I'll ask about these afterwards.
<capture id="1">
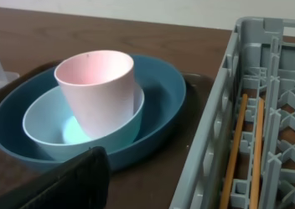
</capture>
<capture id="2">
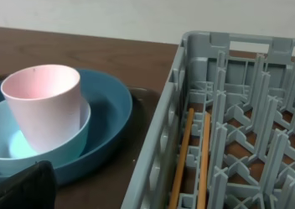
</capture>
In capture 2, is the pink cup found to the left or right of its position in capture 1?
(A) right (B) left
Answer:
(B) left
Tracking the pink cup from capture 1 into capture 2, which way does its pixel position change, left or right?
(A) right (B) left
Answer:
(B) left
